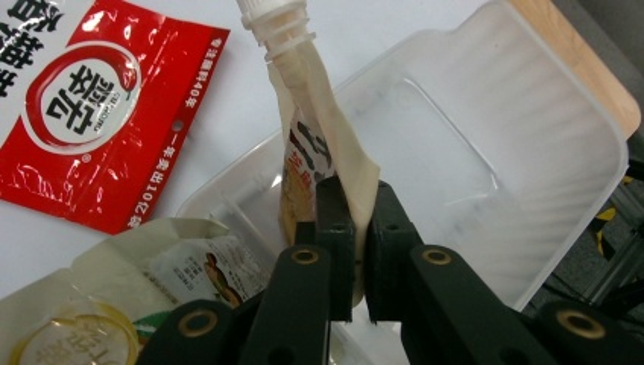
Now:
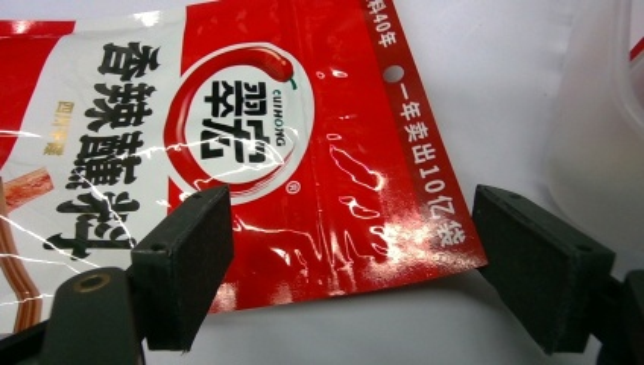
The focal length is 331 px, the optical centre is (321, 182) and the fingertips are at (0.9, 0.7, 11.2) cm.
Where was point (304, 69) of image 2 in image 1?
[140, 90]
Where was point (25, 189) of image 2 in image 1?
out of view
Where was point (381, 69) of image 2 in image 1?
[174, 118]
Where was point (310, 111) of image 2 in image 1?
[124, 120]
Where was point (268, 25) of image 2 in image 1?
[142, 43]
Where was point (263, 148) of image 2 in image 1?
[85, 127]
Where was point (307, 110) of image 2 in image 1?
[123, 118]
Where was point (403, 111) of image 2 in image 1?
[165, 150]
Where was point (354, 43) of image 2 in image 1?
[174, 92]
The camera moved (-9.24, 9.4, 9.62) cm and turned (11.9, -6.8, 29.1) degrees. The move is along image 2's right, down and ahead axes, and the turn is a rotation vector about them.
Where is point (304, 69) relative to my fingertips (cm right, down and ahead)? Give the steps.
In image 1: (140, 90)
Lens distortion: small
Without the rotation = (140, 90) rotated by (-11.9, 6.8, -29.1) degrees = (184, 244)
Shift in y = 244 - 69 = 175 px
Pixels from centre = 244 - 182 = 62 px
Depth = (focal length · move down - pixels from centre · move ahead) / shift = (331 · 9.4 - 62 · 9.62) / 175 = (3111.4 - 596.44) / 175 = 2514.96 / 175 = 14.4 cm
Right of the camera = (x - centre x) · depth / focal length = (304 - 321) · 14.4 / 331 = -0.7 cm
Down from the camera = (y - centre y) · depth / focal length = (69 - 182) · 14.4 / 331 = -4.9 cm
From the fingertips = (right, down, depth) - fingertips = (-0.7, -4.9, 14.4) - (0.9, 0.7, 11.2) = (-1.6, -5.6, 3.2) cm
Between the fingers? no
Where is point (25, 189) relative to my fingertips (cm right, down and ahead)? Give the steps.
In image 1: out of view, so can't triangulate
Estimated depth ≈ 11.8 cm
Right of the camera ≈ -10.7 cm
Down from the camera ≈ 0.3 cm
From the fingertips = (right, down, depth) - fingertips = (-10.7, 0.3, 11.8) - (0.9, 0.7, 11.2) = (-11.6, -0.4, 0.6) cm
Between the fingers? no
